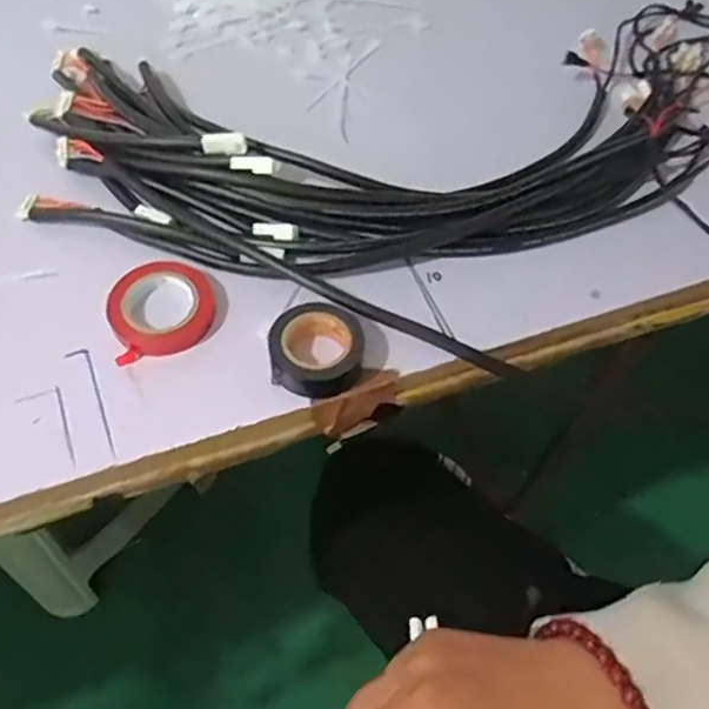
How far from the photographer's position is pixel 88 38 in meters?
0.522

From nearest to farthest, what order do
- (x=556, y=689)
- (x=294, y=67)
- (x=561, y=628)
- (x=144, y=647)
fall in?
(x=556, y=689) < (x=561, y=628) < (x=294, y=67) < (x=144, y=647)

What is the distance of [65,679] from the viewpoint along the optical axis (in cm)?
94.2

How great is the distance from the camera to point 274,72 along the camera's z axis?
0.509 m

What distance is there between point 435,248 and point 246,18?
284mm

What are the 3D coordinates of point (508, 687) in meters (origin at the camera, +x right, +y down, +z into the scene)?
(0.060, 0.131, 0.270)

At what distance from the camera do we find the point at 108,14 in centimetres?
54.3

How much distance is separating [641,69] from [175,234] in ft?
1.217

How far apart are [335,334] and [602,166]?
20.2cm

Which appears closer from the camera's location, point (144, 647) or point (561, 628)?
point (561, 628)

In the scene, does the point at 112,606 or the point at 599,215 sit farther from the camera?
the point at 112,606

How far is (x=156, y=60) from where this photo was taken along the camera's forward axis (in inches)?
20.20

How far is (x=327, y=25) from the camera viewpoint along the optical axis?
53.7 centimetres

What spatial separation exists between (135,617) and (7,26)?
2.708 feet

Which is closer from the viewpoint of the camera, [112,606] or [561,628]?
[561,628]

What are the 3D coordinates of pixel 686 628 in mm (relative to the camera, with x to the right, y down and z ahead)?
(137, 114, 290)

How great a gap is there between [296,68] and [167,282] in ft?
0.747

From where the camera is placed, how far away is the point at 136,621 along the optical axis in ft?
3.272

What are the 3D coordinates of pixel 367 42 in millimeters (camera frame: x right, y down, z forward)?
(9, -250, 529)

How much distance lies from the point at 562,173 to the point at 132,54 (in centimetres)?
34.7

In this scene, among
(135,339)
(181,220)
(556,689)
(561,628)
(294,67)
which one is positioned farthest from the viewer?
(294,67)

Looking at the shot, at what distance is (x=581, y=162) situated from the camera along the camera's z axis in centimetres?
42.0

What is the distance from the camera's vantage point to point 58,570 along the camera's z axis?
95.4cm
